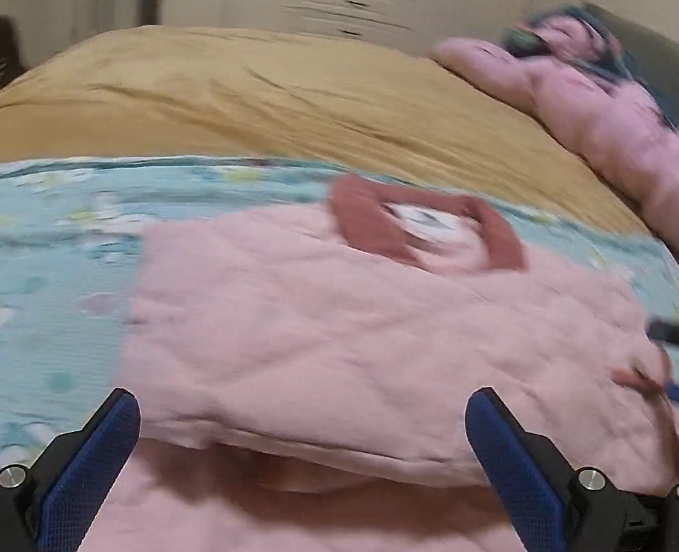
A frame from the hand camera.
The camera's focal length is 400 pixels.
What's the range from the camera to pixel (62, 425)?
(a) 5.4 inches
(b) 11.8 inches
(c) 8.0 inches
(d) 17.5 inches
(c) 8.0 inches
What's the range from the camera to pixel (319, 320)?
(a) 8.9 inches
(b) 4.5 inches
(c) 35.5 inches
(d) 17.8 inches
(a) 8.9 inches
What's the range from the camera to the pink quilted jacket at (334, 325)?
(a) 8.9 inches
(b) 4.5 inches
(a) 8.9 inches
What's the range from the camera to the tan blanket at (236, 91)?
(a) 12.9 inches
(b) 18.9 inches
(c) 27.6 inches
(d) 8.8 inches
(c) 27.6 inches
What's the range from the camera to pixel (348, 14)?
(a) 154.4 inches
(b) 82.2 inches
(b) 82.2 inches
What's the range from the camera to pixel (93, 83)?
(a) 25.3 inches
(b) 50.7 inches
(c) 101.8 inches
(a) 25.3 inches
